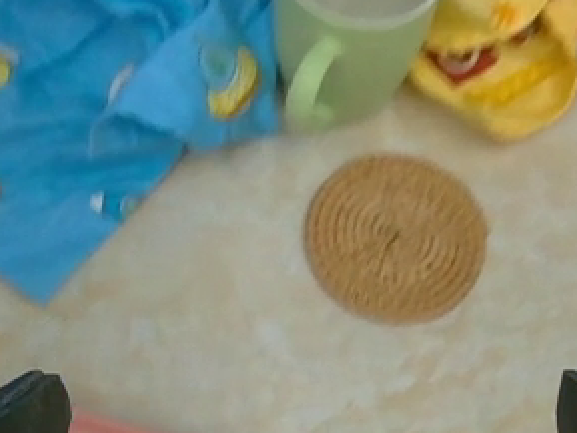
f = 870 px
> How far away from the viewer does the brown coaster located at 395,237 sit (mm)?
467 mm
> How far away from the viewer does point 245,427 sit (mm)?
418 mm
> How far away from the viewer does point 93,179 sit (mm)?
467 mm
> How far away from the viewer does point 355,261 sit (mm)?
458 mm
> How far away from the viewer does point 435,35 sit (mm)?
496 mm
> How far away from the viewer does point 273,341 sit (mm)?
440 mm
